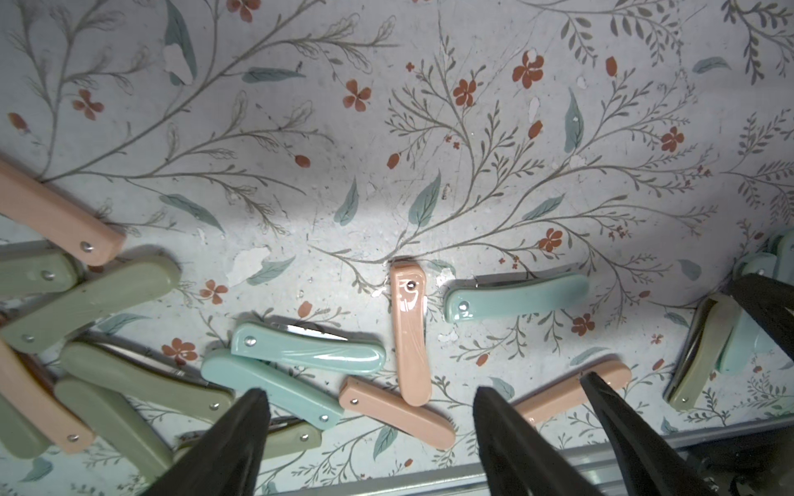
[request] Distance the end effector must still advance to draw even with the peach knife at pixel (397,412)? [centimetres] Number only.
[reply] 6.6
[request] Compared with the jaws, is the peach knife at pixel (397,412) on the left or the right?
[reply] right
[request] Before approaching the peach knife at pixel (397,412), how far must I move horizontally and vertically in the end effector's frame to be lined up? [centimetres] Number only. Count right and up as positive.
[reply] (1.4, -10.3)
